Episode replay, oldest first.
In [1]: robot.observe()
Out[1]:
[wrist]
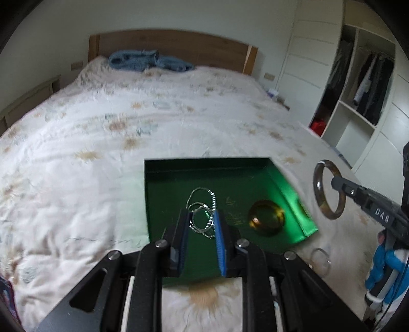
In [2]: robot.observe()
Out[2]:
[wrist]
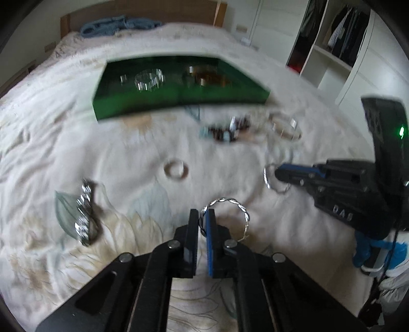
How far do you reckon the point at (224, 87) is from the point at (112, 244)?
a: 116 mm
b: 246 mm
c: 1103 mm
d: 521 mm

b

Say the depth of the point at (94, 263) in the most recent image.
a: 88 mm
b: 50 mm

a

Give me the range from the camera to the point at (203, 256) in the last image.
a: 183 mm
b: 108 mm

b

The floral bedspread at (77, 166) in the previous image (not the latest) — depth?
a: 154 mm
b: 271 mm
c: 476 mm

b

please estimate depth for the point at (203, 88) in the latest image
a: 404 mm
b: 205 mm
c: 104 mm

b

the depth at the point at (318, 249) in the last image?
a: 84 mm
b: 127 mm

b

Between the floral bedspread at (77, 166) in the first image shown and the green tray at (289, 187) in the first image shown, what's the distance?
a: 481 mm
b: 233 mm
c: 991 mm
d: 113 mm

a

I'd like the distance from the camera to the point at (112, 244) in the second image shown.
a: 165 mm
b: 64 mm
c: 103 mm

c

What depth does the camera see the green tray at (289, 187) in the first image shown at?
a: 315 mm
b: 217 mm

a

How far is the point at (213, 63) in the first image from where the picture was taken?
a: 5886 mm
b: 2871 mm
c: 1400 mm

c

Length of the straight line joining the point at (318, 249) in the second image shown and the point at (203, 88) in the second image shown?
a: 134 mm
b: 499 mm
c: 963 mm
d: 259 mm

d

